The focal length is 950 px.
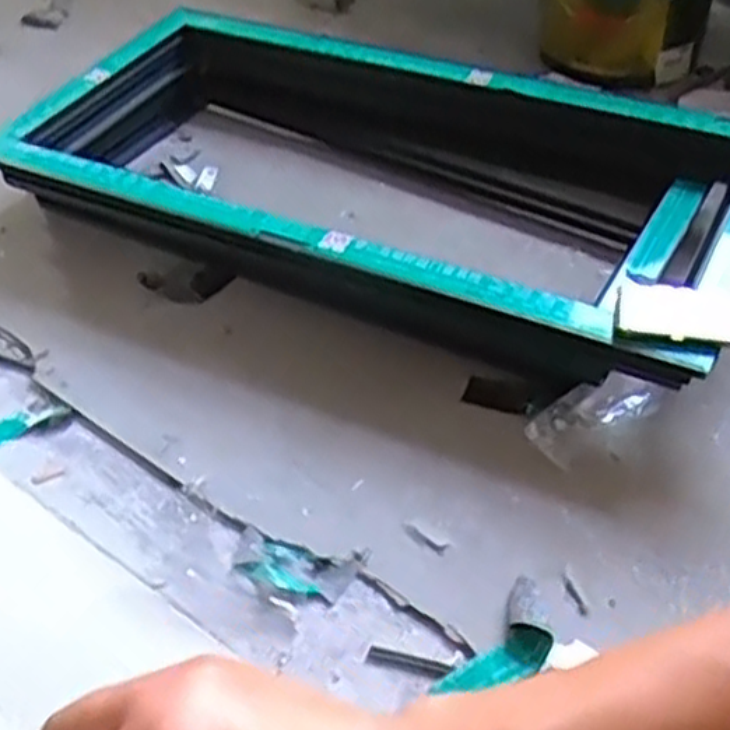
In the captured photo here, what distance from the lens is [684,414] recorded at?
1.088 m

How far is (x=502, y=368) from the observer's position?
110.7 centimetres

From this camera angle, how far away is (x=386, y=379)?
3.790 ft

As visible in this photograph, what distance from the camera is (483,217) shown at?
4.431 feet

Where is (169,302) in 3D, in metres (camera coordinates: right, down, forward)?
(-0.254, -0.081, 1.248)

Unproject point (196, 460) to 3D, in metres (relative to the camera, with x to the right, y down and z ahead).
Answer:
(-0.184, 0.105, 1.051)

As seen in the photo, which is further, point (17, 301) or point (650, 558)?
point (17, 301)

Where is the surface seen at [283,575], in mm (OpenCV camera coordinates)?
(-80, 206, 938)

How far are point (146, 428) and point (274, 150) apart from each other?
61.2cm

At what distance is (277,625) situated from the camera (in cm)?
91.0

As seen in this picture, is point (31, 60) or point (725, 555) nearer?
point (725, 555)

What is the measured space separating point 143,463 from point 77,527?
0.098 meters

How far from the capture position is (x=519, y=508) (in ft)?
3.256

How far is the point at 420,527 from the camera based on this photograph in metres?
0.978

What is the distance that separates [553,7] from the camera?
1562 millimetres

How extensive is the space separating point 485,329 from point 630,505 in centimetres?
24.4

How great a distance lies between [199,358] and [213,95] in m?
0.550

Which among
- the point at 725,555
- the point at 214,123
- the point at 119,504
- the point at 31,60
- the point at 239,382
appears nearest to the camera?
the point at 725,555

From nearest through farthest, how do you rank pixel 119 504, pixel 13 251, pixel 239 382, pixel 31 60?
pixel 119 504 → pixel 239 382 → pixel 13 251 → pixel 31 60

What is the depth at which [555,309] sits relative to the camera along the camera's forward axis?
0.987 metres

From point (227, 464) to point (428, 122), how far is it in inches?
26.11

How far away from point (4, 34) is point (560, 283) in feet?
4.046

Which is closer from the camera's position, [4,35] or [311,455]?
[311,455]
